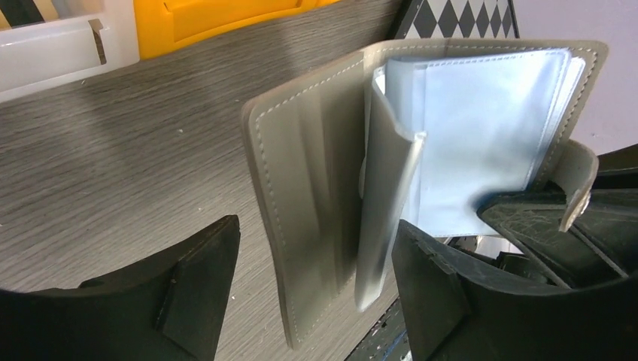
> Where along the depth axis is the spot at pixel [498, 64], counting from the camera?
Options: 21 centimeters | 12 centimeters
12 centimeters
> Let me know the depth of the spot at pixel [134, 155].
Options: 19 centimeters | 10 centimeters
19 centimeters
> So how far away from us is the spot at pixel [86, 53] in this picture?
Options: 13 centimeters | 24 centimeters | 7 centimeters
13 centimeters
> So how far away from us is the spot at pixel [116, 204] in this picture?
Options: 10 centimeters | 32 centimeters | 18 centimeters
18 centimeters
> What's the camera's distance to the spot at pixel [344, 67]?
Options: 17 centimeters | 11 centimeters
11 centimeters
